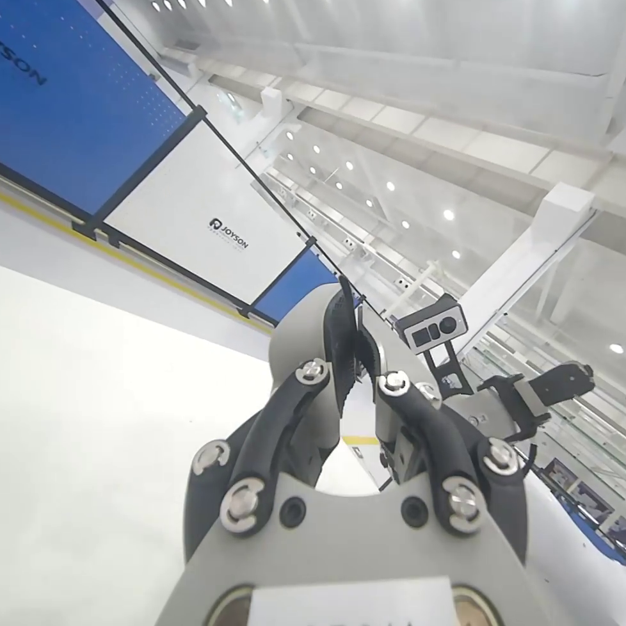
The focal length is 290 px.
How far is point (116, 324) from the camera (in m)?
0.420
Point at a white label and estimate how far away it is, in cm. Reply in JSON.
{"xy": [397, 601], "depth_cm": 4.5}
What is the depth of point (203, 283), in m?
2.416
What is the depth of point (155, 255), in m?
2.085
